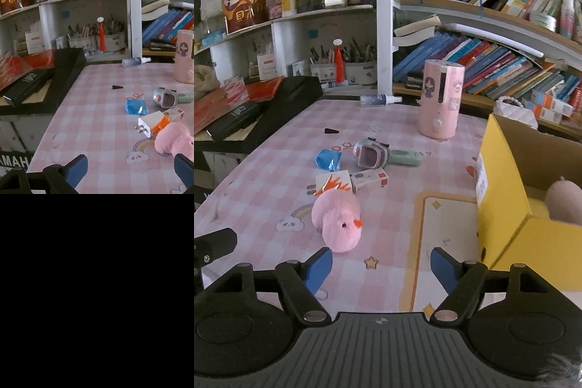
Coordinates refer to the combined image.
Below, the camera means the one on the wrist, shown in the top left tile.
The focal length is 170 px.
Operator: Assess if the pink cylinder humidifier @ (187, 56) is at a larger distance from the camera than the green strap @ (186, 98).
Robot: Yep
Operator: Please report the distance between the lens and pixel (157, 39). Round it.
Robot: Somewhere near 68 centimeters.
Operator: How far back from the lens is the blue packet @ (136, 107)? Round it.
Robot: I'd estimate 38 centimeters.
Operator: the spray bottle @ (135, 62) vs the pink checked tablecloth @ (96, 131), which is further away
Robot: My answer is the spray bottle.
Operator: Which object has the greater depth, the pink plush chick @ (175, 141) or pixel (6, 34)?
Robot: I'd go with pixel (6, 34).
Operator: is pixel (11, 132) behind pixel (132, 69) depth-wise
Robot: Yep
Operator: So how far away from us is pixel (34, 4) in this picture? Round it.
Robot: Roughly 72 centimeters.
